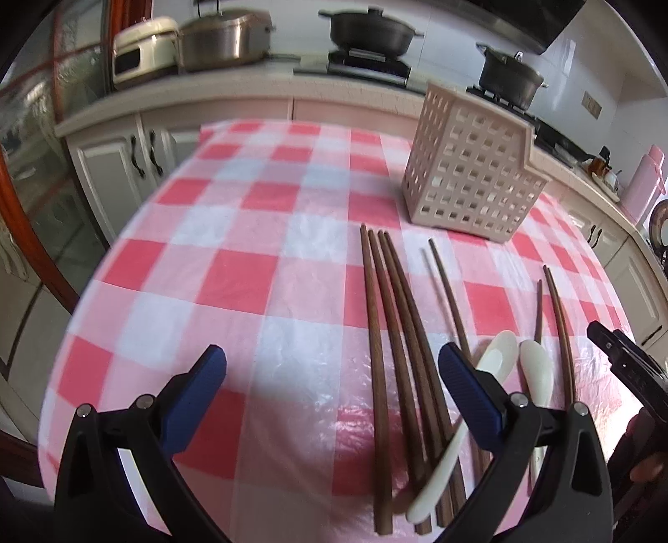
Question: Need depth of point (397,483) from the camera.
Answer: Approximately 114 millimeters.

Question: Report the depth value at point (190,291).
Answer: Approximately 180 millimeters.

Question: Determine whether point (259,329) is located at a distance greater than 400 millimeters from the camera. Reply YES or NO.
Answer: NO.

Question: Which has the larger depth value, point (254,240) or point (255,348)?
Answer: Point (254,240).

